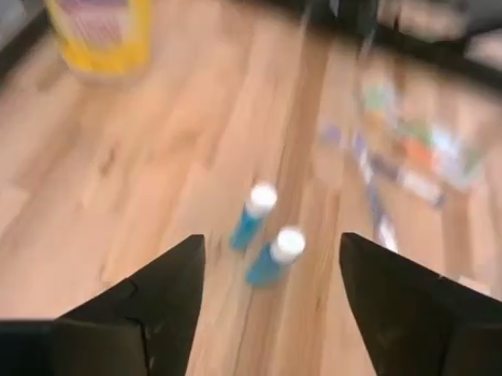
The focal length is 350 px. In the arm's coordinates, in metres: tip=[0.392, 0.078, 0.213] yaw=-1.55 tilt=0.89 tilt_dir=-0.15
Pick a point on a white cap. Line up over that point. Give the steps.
White cap: pixel (289, 243)
Spot straight below the gripper: (205, 337)
Offset right in the image ~ 0.052 m
Offset up in the image ~ 0.058 m
Image right, in the arm's axes = (cos(yaw), sin(yaw)) = (cos(-1.55), sin(-1.55)) = (0.021, -1.000)
Image up, in the arm's axes = (-sin(yaw), cos(yaw)) = (1.000, 0.021)
Move = offset right * image right + offset up * image up = 0.052 * (0.021, -1.000) + 0.058 * (1.000, 0.021) = (0.059, -0.051) m
Target = tip + move = (0.392, 0.078) + (0.059, -0.051) = (0.451, 0.027) m
Distance to move = sqrt(0.059**2 + (-0.051)**2) = 0.078 m
Lined up before the move (within 0.02 m)? 0.078 >= 0.02, so no
